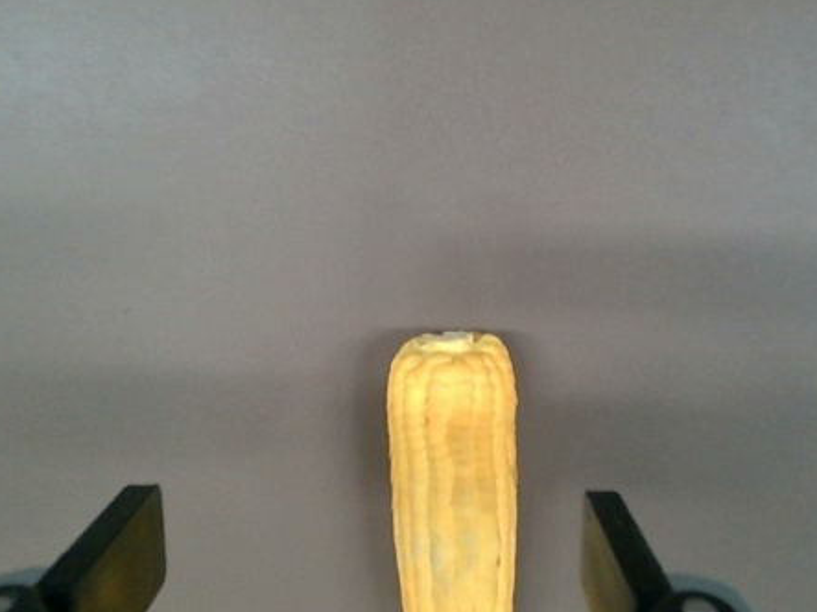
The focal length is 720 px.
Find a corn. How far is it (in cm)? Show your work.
Location: (452, 386)
Opposite edges: (393, 508), (515, 508)
Apparent span = 515 - 393 = 122 px
True span: about 4.6 cm
Depth = focal length * true span / apparent span = 720 * 4.6 / 122 = 27.1 cm
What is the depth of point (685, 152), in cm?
28.8
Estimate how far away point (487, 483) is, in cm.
26.0
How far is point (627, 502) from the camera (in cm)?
30.6
